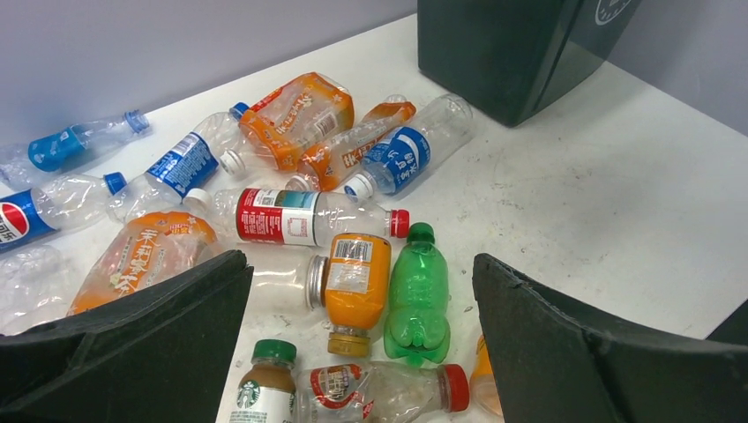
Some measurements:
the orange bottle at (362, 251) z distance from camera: 369 mm.
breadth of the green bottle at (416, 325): 57 mm.
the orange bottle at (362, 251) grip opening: 57 mm.
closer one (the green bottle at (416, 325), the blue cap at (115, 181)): The green bottle.
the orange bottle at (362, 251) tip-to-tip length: 114 mm.
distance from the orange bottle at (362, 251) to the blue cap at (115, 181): 352 mm.
